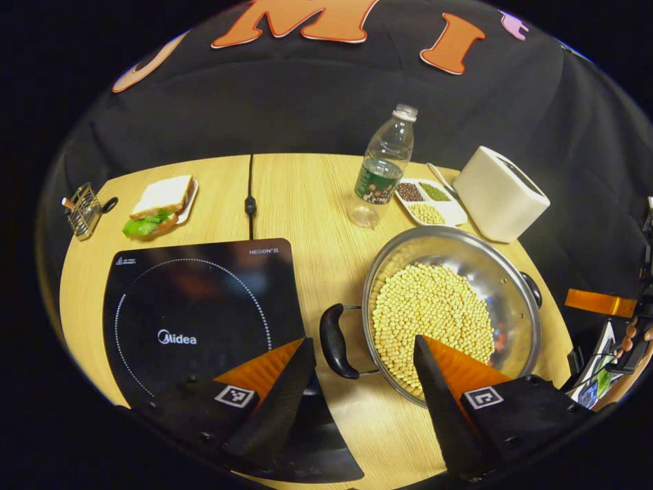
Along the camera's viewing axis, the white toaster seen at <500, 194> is 317 millimetres out.
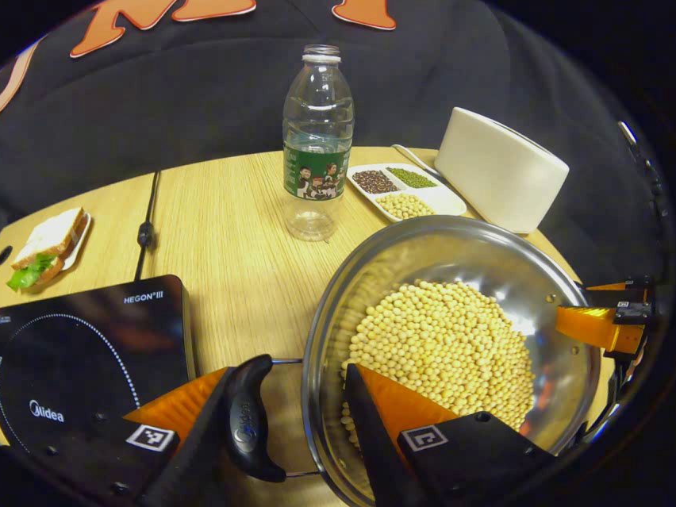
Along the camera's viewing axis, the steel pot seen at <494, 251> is 216 millimetres out.
